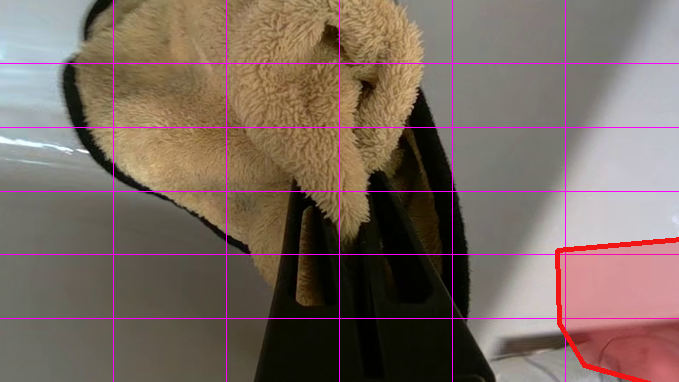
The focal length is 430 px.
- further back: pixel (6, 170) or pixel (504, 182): pixel (504, 182)
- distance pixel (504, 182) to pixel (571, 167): 45 millimeters
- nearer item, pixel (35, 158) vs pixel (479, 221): pixel (35, 158)
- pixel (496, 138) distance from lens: 240 millimeters
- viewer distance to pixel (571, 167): 263 millimeters
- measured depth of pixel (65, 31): 182 millimeters
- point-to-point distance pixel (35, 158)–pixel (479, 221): 240 millimeters
